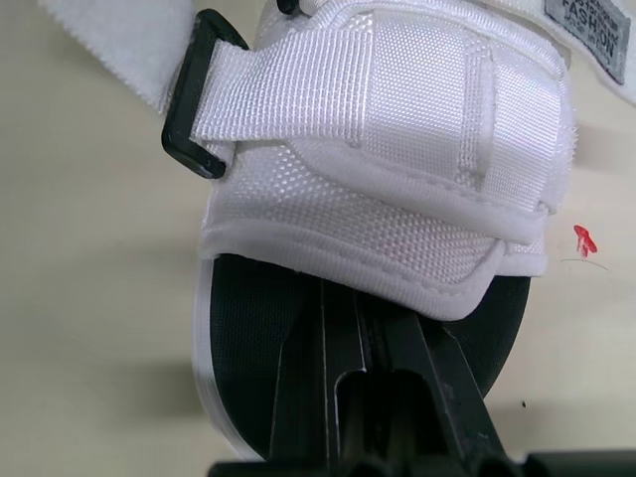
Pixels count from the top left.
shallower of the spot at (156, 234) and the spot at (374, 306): spot at (374, 306)
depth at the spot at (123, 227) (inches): 4.5
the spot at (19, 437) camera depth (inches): 3.7
